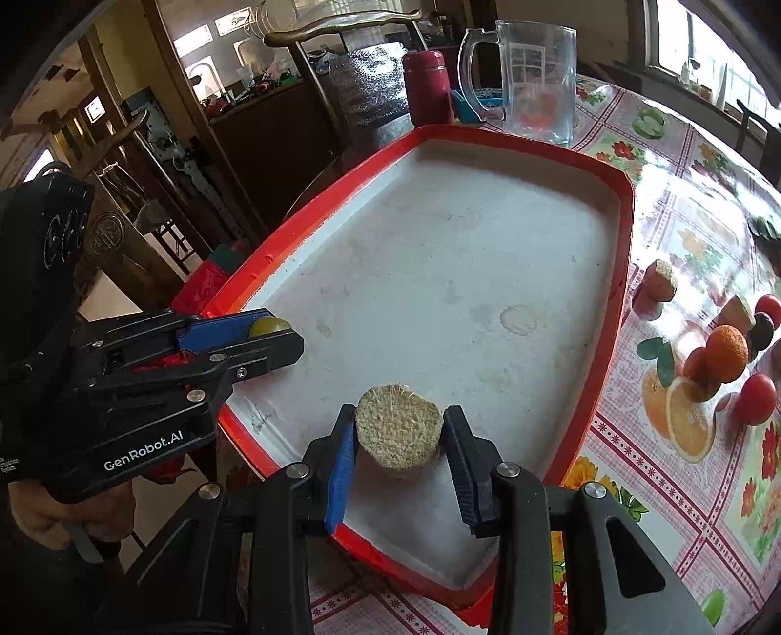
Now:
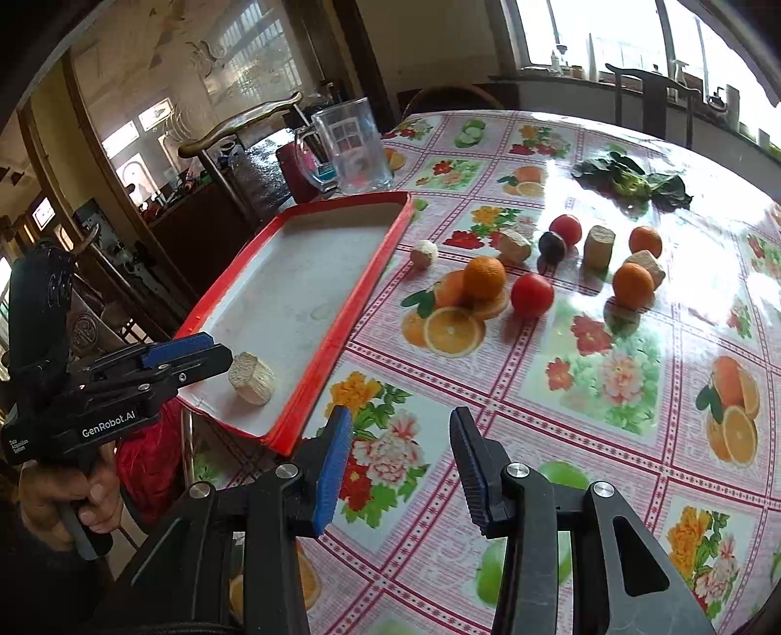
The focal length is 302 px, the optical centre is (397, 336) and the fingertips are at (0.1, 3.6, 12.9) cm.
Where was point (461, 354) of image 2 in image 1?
[697, 458]
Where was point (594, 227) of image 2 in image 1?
out of view
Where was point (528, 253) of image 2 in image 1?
[748, 329]
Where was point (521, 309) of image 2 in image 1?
[748, 411]
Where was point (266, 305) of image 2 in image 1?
[401, 262]
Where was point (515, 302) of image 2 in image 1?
[744, 400]
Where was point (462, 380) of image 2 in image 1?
[693, 496]
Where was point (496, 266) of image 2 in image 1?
[745, 350]
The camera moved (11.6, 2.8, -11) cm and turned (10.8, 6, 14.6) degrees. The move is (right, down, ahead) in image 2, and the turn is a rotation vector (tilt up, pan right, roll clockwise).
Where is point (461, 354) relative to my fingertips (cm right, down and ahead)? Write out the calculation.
Same point in image 1: (697, 458)
Lens distortion: too large to triangulate
Depth ≈ 20.2 cm
Right of the camera = (x − centre x) × depth ÷ focal length = (461 − 397) × 20.2 ÷ 302 = 4.3 cm
Down from the camera = (y − centre y) × depth ÷ focal length = (354 − 336) × 20.2 ÷ 302 = 1.2 cm
Offset = (right, down, depth) − fingertips = (4.3, 1.2, 20.2) − (0.1, 3.6, 12.9) = (4.2, -2.4, 7.3) cm
Between the fingers? no
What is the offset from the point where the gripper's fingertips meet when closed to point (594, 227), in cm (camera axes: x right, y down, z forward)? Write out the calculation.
Same point in image 1: out of view, so can't triangulate
Depth ≈ 20.2 cm
Right of the camera ≈ 16.6 cm
Down from the camera ≈ -9.2 cm
Offset = (right, down, depth) − fingertips = (16.6, -9.2, 20.2) − (0.1, 3.6, 12.9) = (16.5, -12.8, 7.3) cm
Between the fingers? no
